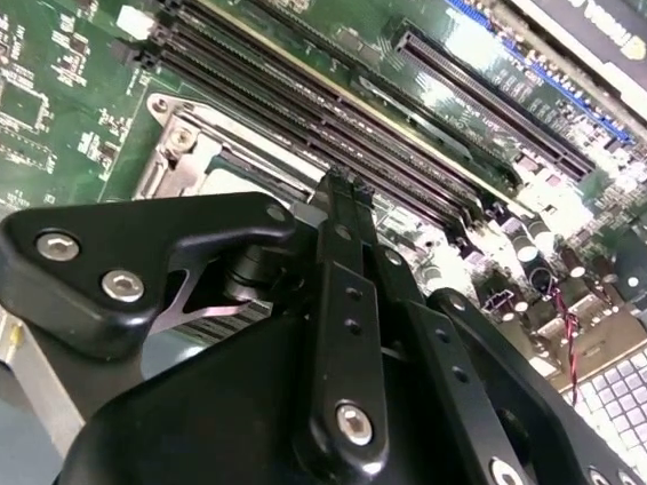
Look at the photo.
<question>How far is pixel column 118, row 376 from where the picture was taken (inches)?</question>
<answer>2.7 in.</answer>
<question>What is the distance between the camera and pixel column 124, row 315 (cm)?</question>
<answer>6.7 cm.</answer>
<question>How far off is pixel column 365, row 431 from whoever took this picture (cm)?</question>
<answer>6.4 cm.</answer>
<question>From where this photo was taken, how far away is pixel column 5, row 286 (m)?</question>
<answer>0.067 m.</answer>
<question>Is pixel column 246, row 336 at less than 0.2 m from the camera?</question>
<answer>Yep.</answer>
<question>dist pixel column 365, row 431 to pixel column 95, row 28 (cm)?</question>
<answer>15.4 cm.</answer>
